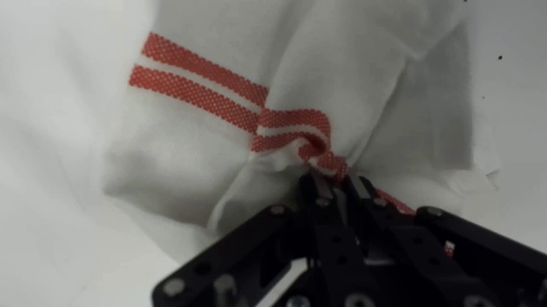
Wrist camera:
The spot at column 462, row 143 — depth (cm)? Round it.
About 17 centimetres.
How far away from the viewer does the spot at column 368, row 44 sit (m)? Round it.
About 0.14 metres.
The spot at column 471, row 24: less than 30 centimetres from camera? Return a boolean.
True
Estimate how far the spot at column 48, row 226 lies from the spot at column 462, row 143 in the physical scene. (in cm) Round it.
About 22 centimetres.
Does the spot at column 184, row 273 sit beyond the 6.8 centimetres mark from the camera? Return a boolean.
True
